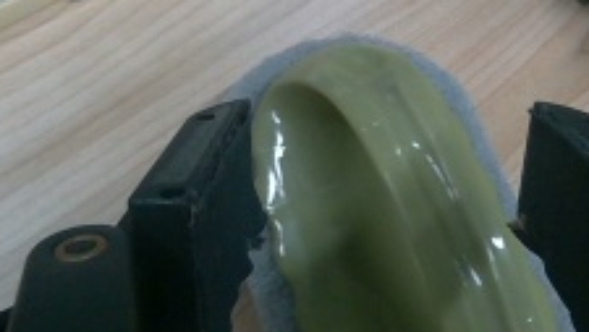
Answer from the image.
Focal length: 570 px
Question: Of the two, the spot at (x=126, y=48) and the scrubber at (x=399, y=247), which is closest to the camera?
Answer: The closer one is the scrubber at (x=399, y=247).

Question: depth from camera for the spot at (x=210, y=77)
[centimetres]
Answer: Roughly 18.5 cm.

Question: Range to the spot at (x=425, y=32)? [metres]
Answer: Roughly 0.199 m.

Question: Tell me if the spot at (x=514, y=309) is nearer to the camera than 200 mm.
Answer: Yes

